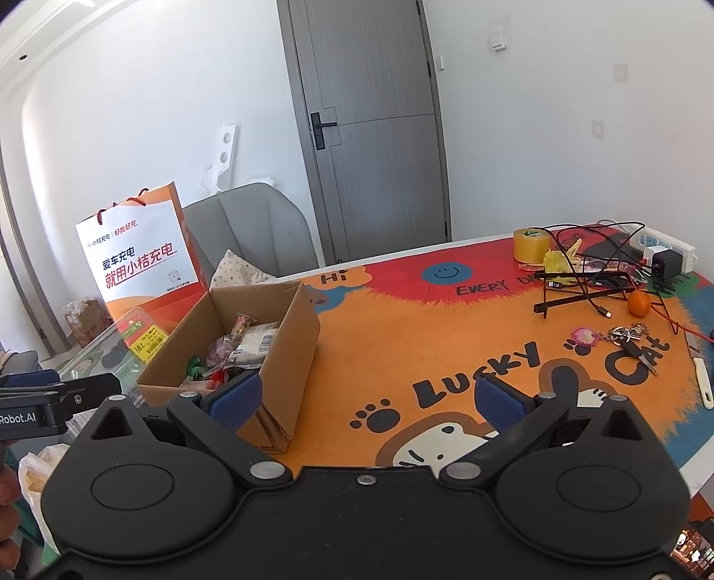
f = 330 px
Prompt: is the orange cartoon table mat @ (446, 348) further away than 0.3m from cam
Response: Yep.

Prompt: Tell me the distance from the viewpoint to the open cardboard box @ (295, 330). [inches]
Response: Approx. 14.5in.

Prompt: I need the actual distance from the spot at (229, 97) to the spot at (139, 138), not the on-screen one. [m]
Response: Approx. 0.659m.

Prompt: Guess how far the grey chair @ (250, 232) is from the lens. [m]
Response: Approx. 1.059m.

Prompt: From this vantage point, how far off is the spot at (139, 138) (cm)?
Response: Approx. 158.7cm.

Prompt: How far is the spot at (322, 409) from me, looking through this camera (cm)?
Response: Approx. 36.6cm.

